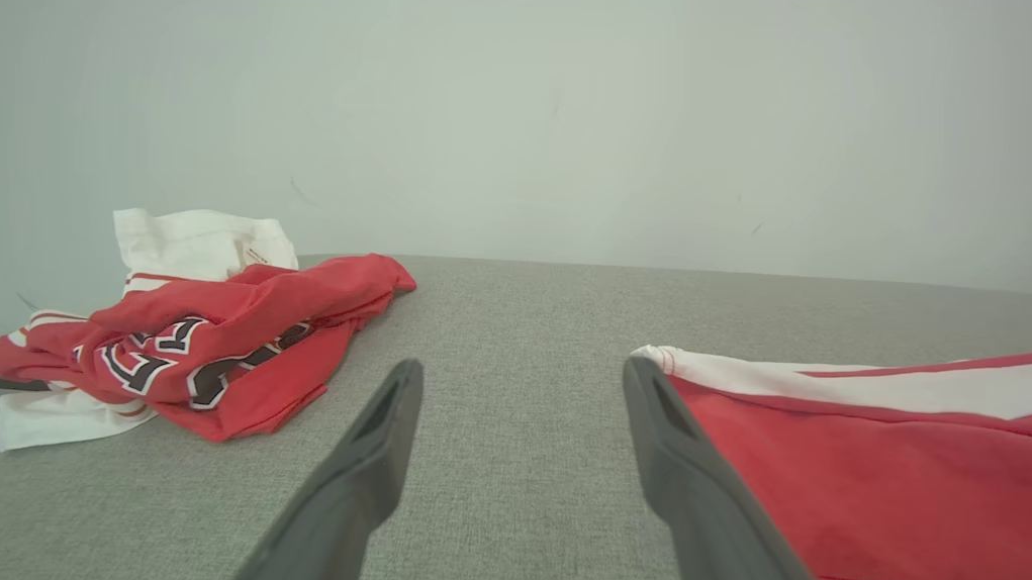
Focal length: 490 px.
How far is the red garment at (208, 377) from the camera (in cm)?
25.6
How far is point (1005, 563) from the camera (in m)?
0.185
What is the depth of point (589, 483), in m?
0.235
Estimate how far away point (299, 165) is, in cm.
59.5
